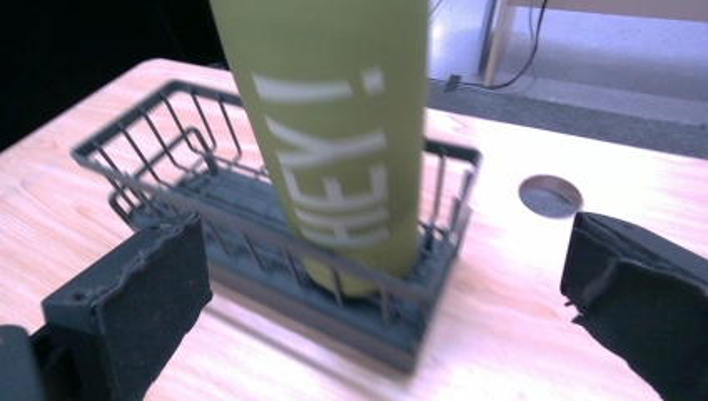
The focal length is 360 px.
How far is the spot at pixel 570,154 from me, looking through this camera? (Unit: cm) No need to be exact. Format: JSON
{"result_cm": 33}
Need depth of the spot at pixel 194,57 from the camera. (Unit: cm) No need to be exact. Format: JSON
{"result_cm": 115}
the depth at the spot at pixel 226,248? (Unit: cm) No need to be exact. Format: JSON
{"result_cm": 24}
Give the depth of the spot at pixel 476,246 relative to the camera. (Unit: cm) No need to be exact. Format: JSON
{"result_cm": 27}
